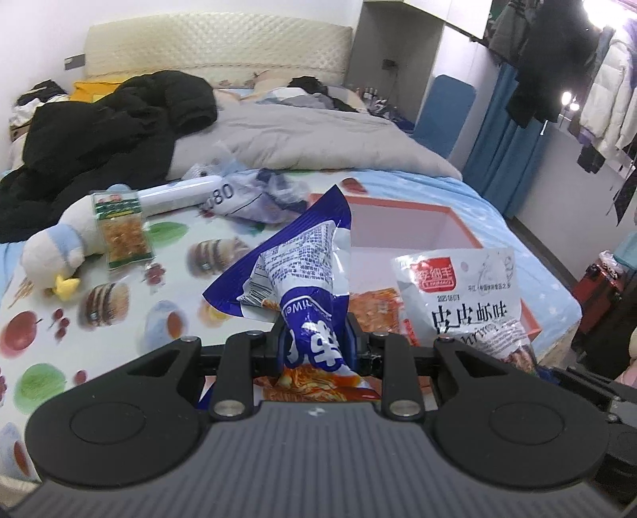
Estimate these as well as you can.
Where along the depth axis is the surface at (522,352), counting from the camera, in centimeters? 14.5
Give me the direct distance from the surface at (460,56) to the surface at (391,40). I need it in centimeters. 54.0
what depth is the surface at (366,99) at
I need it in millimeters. 2047
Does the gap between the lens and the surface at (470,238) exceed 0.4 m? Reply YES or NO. YES.
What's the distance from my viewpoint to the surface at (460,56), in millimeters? 1593
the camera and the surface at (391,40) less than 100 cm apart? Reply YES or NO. NO.
